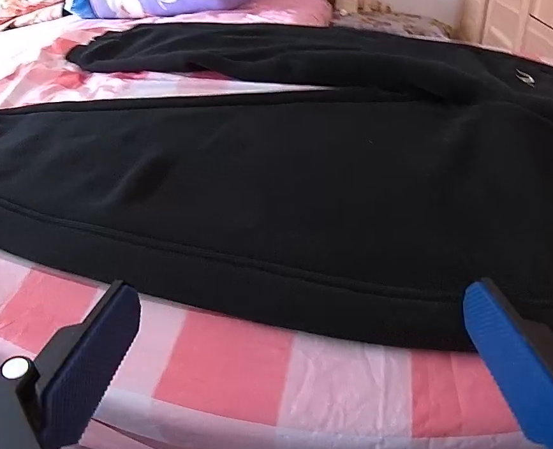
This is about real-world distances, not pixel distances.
- distance from the point at (398, 331) to the point at (257, 168)? Round it. Reply in plain English.
- The 3D distance between the point at (398, 331) and the point at (257, 168) comes to 6 inches.
- distance from camera to the point at (398, 331)? Round it. Reply in plain English.
- The depth of the point at (398, 331) is 7 inches.
- The point at (497, 30) from the point at (178, 444), distance? Round it. Reply in plain English.
- The direct distance between the point at (497, 30) and the point at (178, 444) works out to 59 inches.
- Please tell me the depth of the point at (416, 374) as seen from the camera. Round it. Reply in plain English.
- The camera is separated from the point at (416, 374) by 7 inches.
- How far would I have to move to get from the point at (483, 146) to the point at (416, 374) in a straight line? Round it. Reply in plain English.
- As the crow flies, the point at (483, 146) to the point at (416, 374) is 8 inches.
- the depth at the point at (187, 402)? Round it. Reply in plain English.
- Along the camera's viewing axis, the point at (187, 402) is 6 inches out.
